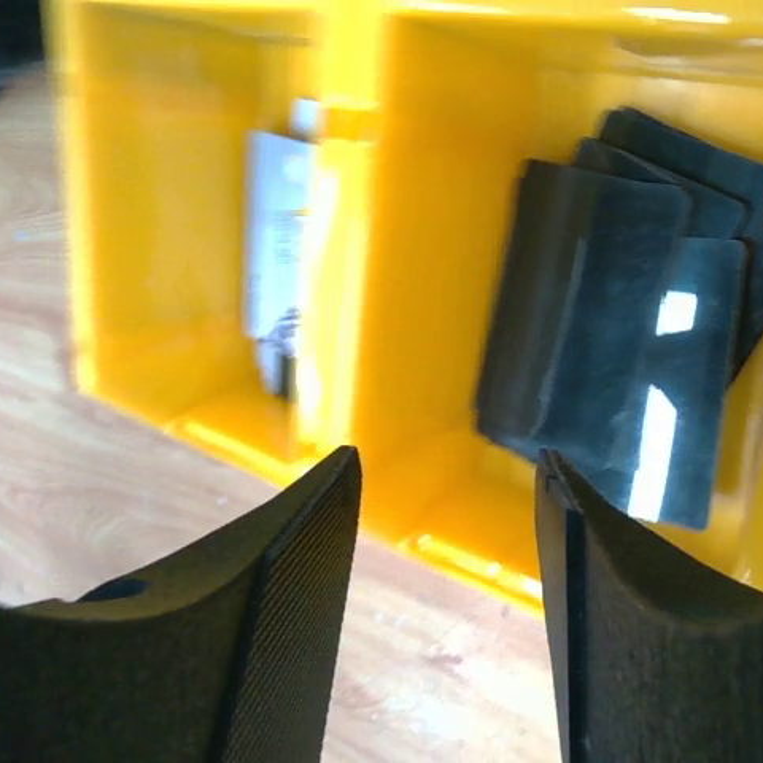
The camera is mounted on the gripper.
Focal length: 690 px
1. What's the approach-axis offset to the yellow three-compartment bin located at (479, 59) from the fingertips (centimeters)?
9.7 centimeters
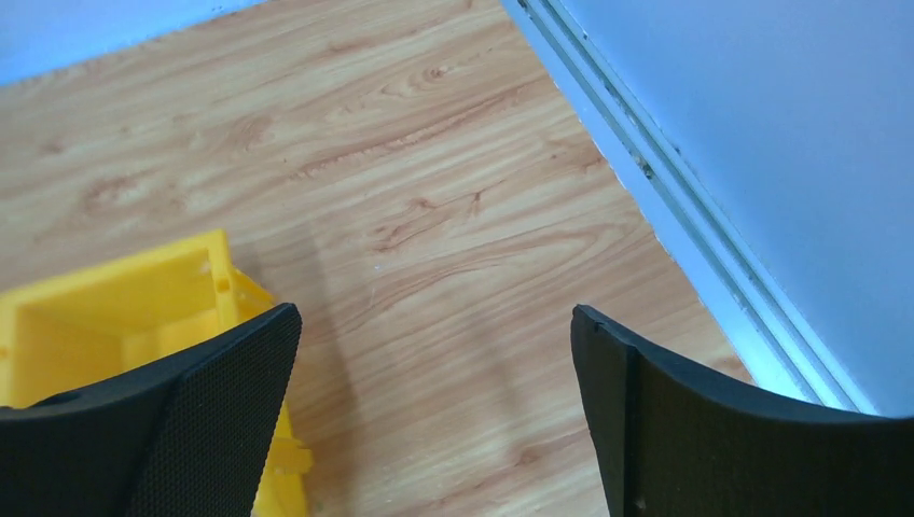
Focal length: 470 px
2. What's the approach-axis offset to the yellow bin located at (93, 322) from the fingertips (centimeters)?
6.2 centimeters
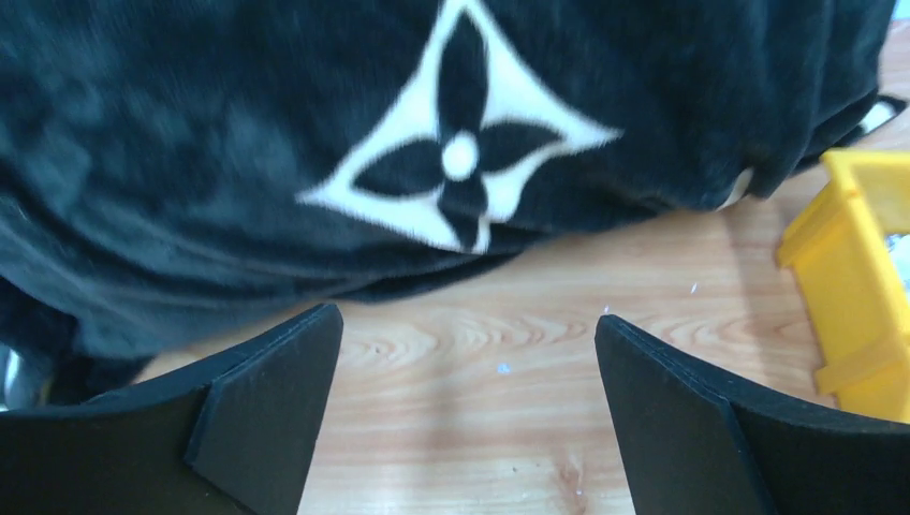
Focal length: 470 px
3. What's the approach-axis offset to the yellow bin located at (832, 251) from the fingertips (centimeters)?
10.4 centimeters
